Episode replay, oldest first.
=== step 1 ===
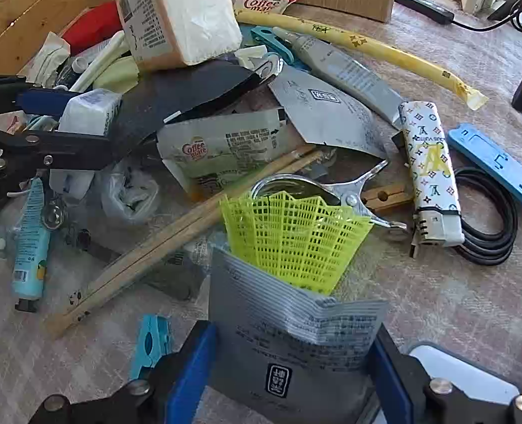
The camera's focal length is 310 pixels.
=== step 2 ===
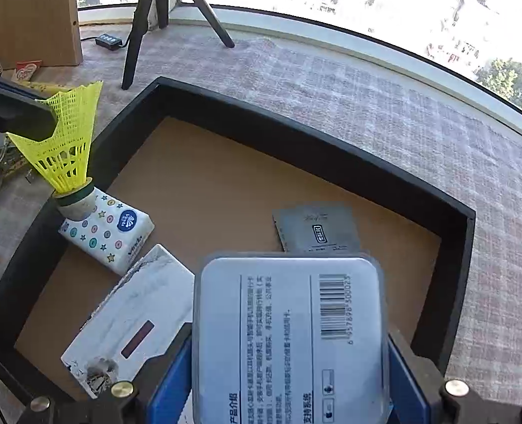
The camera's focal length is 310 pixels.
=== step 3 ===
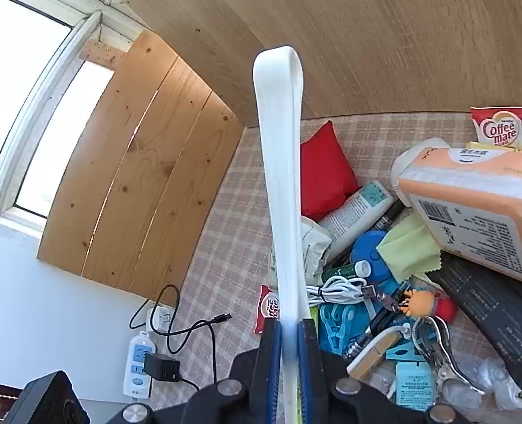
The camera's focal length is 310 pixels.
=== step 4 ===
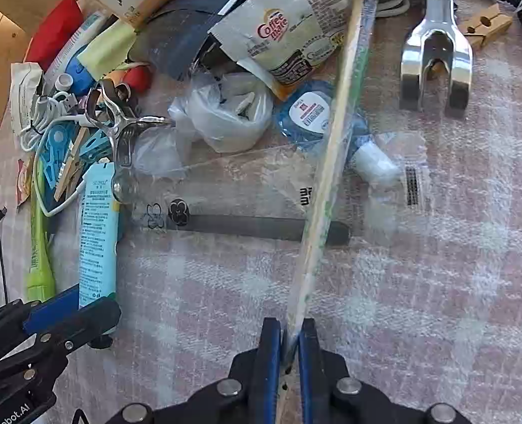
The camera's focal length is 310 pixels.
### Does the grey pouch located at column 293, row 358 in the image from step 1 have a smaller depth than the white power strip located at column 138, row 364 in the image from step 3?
yes

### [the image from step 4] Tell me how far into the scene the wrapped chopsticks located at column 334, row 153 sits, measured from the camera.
4.1 inches

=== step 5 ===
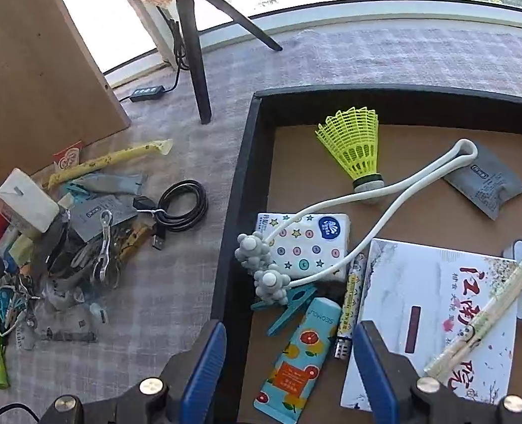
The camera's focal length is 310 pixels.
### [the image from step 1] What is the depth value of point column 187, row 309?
6.0 inches

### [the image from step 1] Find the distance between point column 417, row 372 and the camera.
2.9 inches

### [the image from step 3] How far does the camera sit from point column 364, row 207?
11.7 inches

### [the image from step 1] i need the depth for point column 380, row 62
8.2 inches

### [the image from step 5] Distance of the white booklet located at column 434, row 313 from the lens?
6.7 inches

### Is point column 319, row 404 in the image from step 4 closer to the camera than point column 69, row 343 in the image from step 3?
yes

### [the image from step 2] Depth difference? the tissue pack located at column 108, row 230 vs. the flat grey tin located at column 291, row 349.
5.4 inches

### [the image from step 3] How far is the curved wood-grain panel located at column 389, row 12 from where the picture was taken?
8.9 inches

